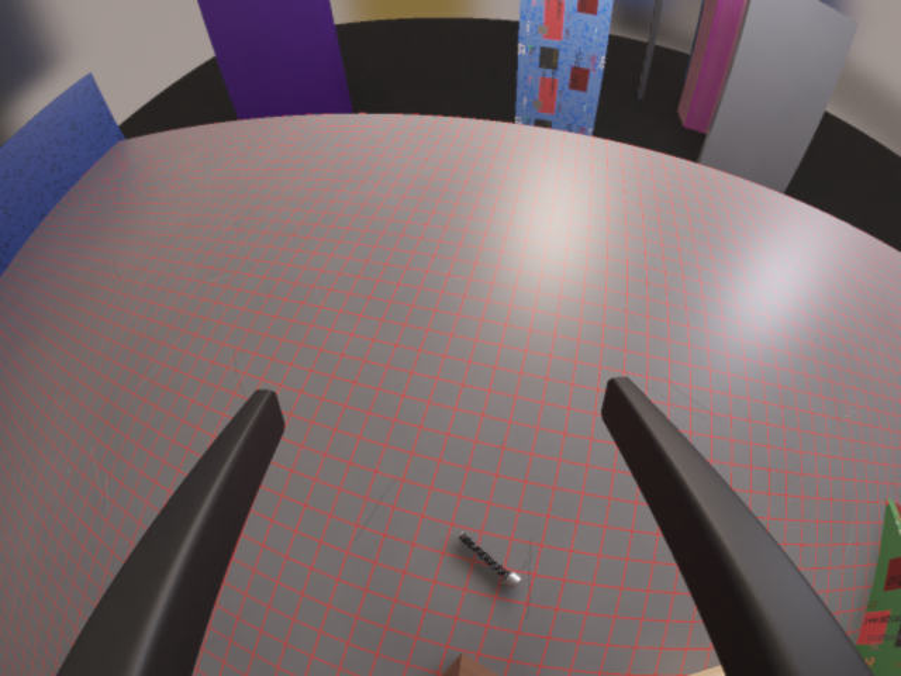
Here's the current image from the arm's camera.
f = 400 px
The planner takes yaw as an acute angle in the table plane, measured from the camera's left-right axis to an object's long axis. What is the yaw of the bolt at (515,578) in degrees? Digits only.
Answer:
44
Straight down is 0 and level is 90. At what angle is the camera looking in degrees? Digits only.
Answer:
32
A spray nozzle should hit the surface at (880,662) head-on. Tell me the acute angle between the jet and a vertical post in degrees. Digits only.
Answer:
90
